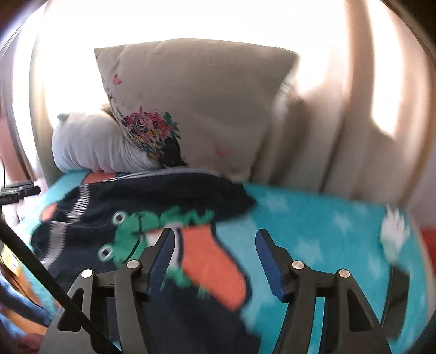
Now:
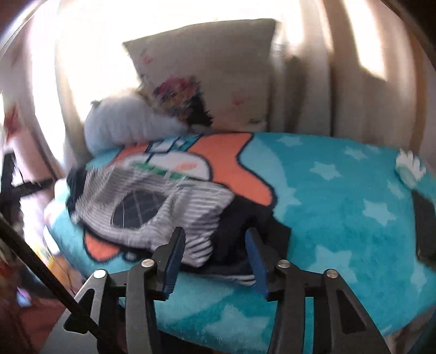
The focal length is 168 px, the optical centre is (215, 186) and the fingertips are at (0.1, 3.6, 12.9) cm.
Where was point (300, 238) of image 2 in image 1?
[267, 341]
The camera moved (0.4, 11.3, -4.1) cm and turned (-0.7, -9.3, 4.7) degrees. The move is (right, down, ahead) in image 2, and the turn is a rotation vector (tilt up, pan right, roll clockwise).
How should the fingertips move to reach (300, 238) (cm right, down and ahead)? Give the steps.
Match in image 1: (267, 341)
Lens distortion: too large to triangulate
Depth: about 15.4 cm
Right of the camera: about 8.9 cm
Down from the camera: about 5.5 cm
From the fingertips = (right, down, depth) - fingertips = (8.9, 5.5, 15.4) - (0.1, 3.6, 12.9) = (8.8, 1.9, 2.5) cm
Would closing now pinch that exact spot? no
